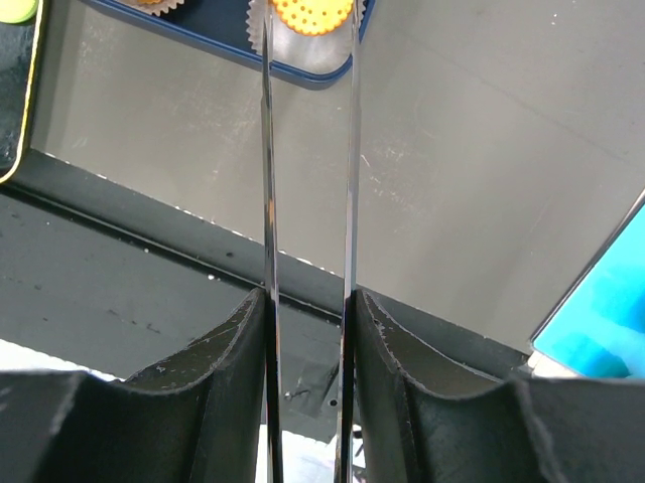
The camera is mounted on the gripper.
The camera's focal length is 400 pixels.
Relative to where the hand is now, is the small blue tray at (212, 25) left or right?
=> left
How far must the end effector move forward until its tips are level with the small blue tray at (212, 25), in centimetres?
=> 20.1 cm
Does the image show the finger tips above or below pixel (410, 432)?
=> above
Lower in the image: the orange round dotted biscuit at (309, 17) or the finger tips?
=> the finger tips
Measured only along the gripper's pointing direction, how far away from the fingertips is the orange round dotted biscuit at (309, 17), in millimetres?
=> 146 mm
